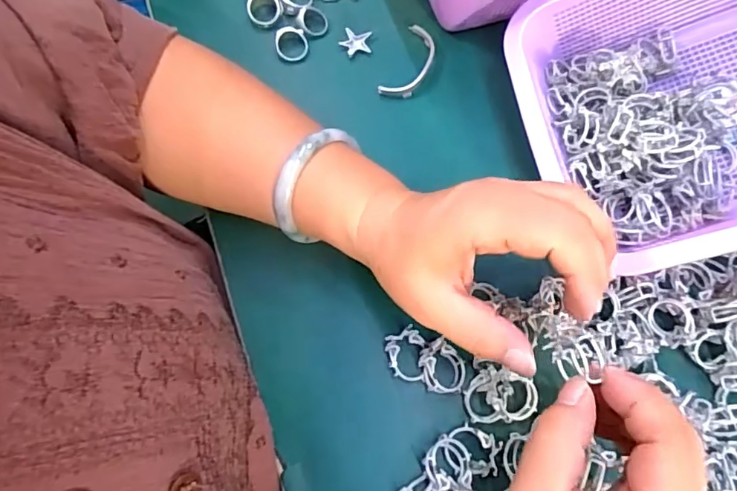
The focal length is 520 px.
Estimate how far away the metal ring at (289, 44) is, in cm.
38.3
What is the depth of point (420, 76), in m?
0.375
